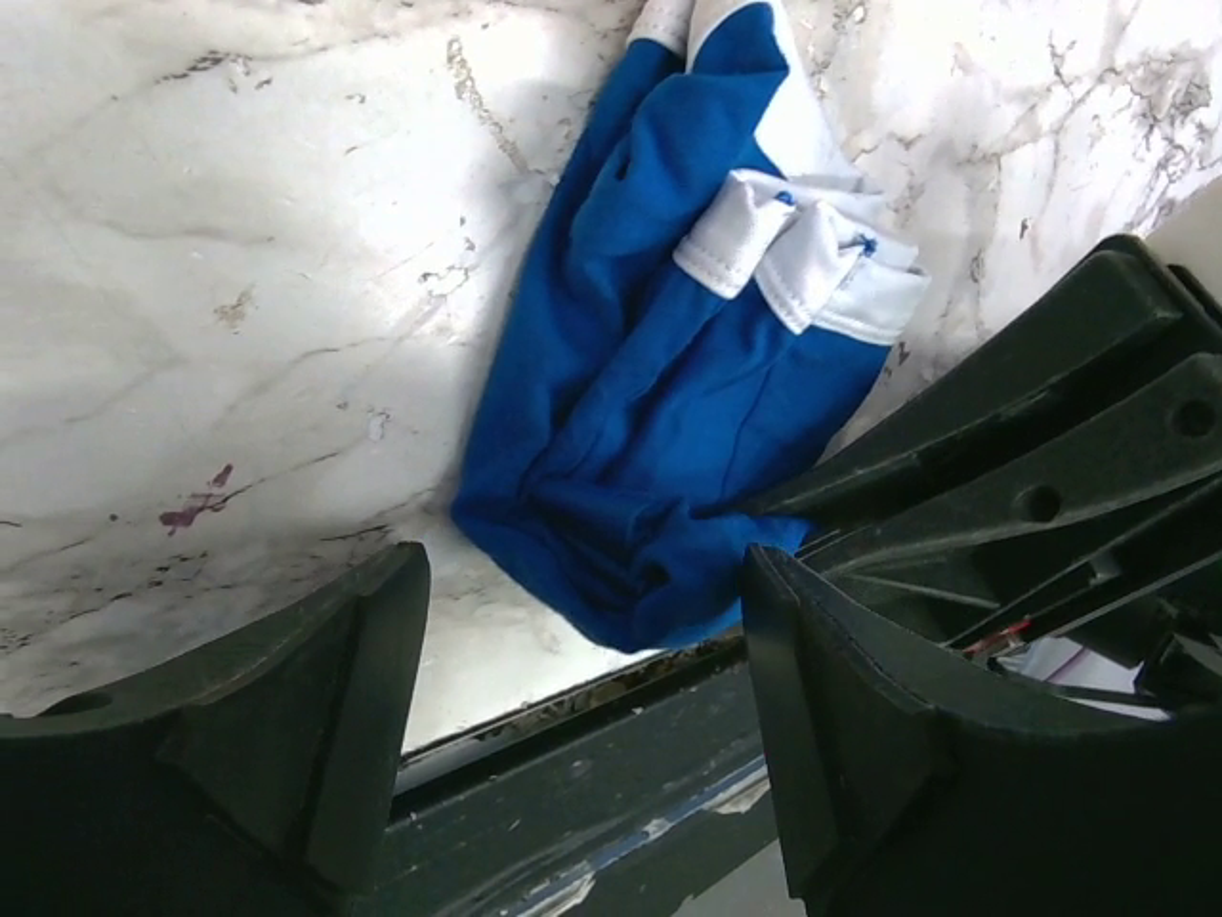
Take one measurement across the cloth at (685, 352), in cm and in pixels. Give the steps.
Physical span ≈ 12.5 cm
Endpoints: (563, 611), (811, 88)
Span in the image = √((811 - 563)² + (611 - 88)²) = 579 px
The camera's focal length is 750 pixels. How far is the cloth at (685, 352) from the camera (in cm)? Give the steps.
Depth = focal length × physical span / span in the image = 750 × 12.5 / 579 = 16.2 cm
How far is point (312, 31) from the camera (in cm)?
11.1
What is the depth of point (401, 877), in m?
0.20
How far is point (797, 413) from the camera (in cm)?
19.4
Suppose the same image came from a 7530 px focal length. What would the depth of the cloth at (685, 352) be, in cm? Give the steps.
Depth = focal length × physical span / span in the image = 7530 × 12.5 / 579 = 162.6 cm
